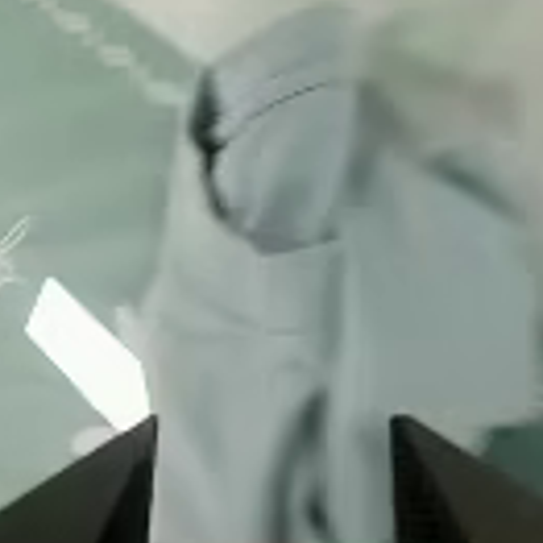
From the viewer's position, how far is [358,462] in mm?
347

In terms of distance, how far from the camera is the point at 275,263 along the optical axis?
36.5cm

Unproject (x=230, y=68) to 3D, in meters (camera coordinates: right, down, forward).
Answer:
(-0.017, -0.082, 0.382)

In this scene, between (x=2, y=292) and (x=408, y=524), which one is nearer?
(x=408, y=524)

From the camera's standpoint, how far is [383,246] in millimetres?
338

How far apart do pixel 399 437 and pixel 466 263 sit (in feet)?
0.468

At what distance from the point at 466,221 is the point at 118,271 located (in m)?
0.171

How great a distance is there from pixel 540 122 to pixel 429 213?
0.160 feet

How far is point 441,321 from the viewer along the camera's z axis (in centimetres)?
32.5

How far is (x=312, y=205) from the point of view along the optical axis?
14.08 inches

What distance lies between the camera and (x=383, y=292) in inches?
13.33

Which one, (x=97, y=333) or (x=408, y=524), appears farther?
(x=97, y=333)

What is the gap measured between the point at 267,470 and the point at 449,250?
0.382 ft

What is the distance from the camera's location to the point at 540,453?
0.308 meters

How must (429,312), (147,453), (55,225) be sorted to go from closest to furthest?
(147,453), (429,312), (55,225)

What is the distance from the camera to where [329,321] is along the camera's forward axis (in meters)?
0.352

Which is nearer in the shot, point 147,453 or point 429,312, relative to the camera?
point 147,453

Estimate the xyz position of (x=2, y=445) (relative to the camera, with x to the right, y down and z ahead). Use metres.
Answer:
(-0.137, 0.089, 0.484)

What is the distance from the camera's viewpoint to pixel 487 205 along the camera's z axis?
0.316 meters

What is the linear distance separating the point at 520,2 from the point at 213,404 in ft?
0.642

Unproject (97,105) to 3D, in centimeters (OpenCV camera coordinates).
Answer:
(-7.9, -7.6, 43.2)

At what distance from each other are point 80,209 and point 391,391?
0.597 ft

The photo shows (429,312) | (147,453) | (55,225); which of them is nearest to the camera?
(147,453)
